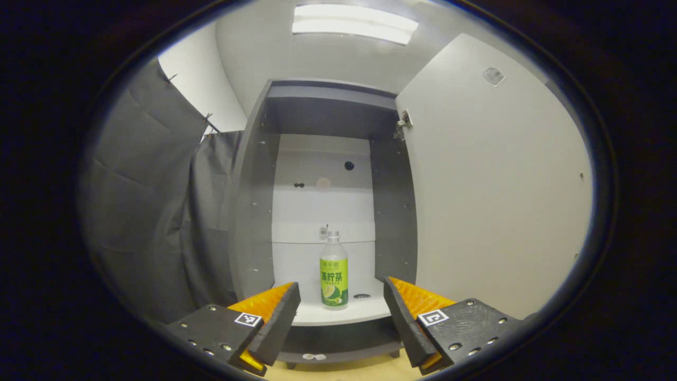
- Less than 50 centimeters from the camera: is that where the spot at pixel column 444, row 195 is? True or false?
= True.
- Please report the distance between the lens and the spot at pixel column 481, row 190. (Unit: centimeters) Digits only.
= 18.6
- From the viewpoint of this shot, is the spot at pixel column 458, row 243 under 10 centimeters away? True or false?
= False.
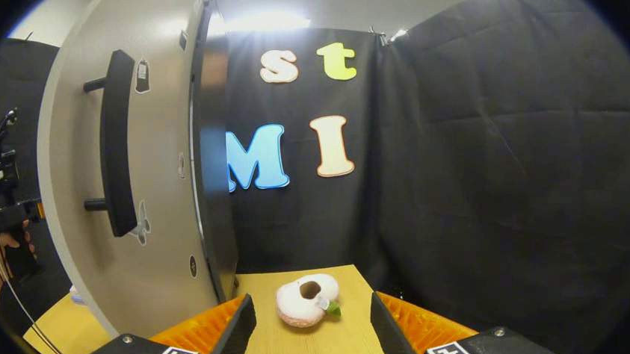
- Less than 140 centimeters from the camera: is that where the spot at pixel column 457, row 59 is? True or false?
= True.
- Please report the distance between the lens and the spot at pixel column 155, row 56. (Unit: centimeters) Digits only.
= 20.9
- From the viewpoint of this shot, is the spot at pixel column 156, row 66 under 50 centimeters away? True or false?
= True.
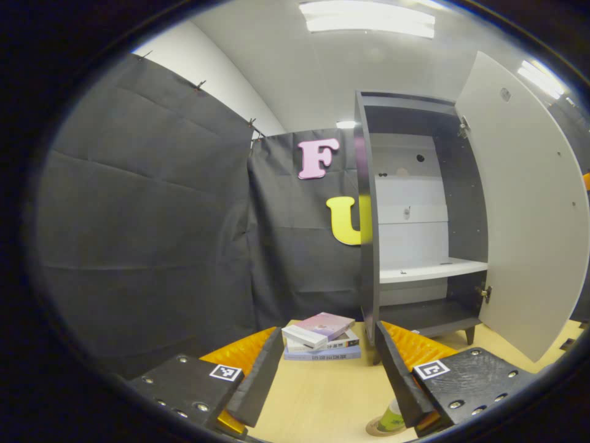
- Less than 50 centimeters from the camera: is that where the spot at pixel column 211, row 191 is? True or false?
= False.
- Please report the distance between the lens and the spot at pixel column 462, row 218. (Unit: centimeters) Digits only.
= 53.7
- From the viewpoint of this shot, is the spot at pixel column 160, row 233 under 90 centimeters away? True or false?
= True.
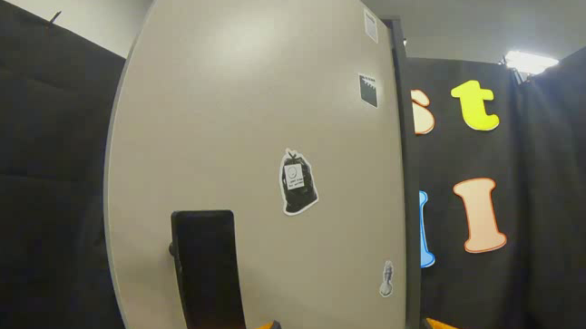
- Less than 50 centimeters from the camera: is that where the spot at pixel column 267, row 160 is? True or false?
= True.
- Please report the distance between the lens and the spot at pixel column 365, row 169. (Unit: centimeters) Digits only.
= 29.2
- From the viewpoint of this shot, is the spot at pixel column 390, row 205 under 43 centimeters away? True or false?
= True.
